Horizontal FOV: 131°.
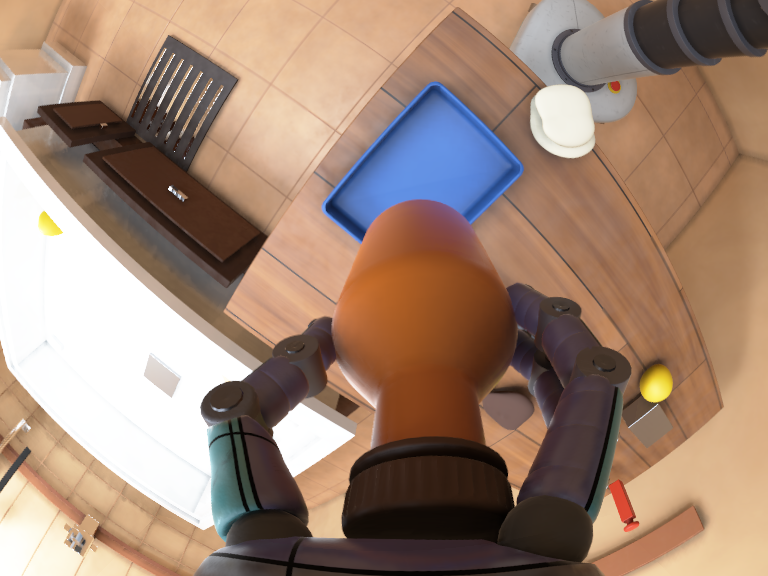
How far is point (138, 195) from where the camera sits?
2.724ft

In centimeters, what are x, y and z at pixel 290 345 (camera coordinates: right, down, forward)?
(-2.3, 1.4, 8.1)

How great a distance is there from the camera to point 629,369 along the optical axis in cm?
4.8

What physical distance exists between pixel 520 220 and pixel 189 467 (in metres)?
2.41

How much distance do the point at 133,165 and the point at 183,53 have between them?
487 mm

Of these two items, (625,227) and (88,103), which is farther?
(88,103)

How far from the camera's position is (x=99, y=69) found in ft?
2.98

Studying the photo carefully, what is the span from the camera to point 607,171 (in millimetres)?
322

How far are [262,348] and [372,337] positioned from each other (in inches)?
39.63

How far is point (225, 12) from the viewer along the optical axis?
0.84 metres

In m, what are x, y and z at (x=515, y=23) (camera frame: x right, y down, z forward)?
(0.439, -0.883, 0.812)

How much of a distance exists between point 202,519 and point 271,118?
228.4 cm

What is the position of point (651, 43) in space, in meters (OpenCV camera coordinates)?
(0.451, -0.413, 0.325)

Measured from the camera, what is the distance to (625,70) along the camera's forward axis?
17.70 inches

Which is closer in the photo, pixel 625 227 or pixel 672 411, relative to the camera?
pixel 625 227

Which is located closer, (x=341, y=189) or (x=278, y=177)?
(x=341, y=189)

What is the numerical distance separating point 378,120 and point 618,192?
30.1 centimetres

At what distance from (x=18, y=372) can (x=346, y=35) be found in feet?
9.01

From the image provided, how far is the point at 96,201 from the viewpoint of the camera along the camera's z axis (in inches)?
32.71

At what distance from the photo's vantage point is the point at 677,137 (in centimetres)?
88.2

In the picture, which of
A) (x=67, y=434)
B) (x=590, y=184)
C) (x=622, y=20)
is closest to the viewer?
(x=590, y=184)

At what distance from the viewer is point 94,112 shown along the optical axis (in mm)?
862

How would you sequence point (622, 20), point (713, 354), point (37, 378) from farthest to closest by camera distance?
point (37, 378), point (713, 354), point (622, 20)
